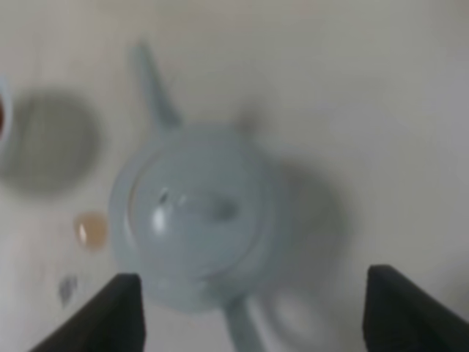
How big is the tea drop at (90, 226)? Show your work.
Physical size ≈ 1.8 cm
Endpoints: (90, 212), (90, 249)
Apparent size = 249 − 212 = 37 px
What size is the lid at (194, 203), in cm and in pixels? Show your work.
Physical size ≈ 7.5 cm
Endpoints: (126, 211), (274, 195)
Apparent size = √((274 − 126)² + (211 − 195)²) = 149 px
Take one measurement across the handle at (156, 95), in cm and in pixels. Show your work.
Physical size ≈ 4.9 cm
Endpoints: (135, 47), (171, 129)
Apparent size = √((171 − 135)² + (129 − 47)²) = 90 px
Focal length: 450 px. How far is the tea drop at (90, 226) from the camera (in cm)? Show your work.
Depth = focal length × physical size / apparent size = 450 × 1.8 / 37 = 21.9 cm
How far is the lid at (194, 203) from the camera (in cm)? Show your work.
Depth = focal length × physical size / apparent size = 450 × 7.5 / 149 = 22.7 cm
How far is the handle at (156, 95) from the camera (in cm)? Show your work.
Depth = focal length × physical size / apparent size = 450 × 4.9 / 90 = 24.5 cm
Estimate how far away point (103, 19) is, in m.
0.243
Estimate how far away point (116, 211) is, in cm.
22.5
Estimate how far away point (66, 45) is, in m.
0.240
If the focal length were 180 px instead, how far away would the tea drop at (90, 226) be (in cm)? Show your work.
Depth = focal length × physical size / apparent size = 180 × 1.8 / 37 = 8.8 cm
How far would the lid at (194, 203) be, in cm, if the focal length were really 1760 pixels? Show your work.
Depth = focal length × physical size / apparent size = 1760 × 7.5 / 149 = 88.6 cm
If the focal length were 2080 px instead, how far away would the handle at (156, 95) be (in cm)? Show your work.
Depth = focal length × physical size / apparent size = 2080 × 4.9 / 90 = 113.2 cm
